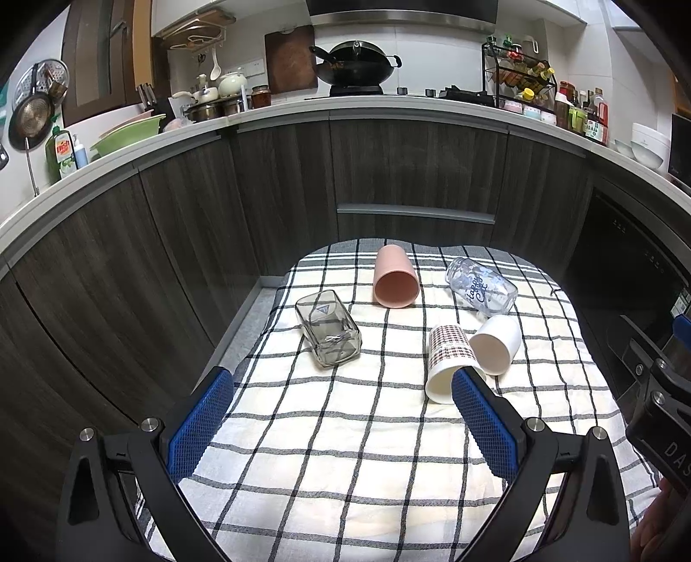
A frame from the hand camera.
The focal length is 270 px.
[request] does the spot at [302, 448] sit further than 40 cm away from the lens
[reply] no
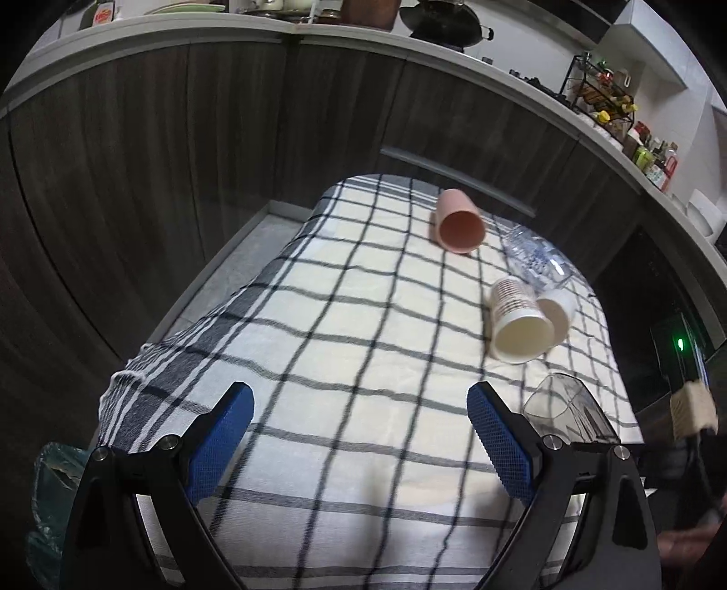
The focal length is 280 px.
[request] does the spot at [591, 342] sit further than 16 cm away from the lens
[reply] yes
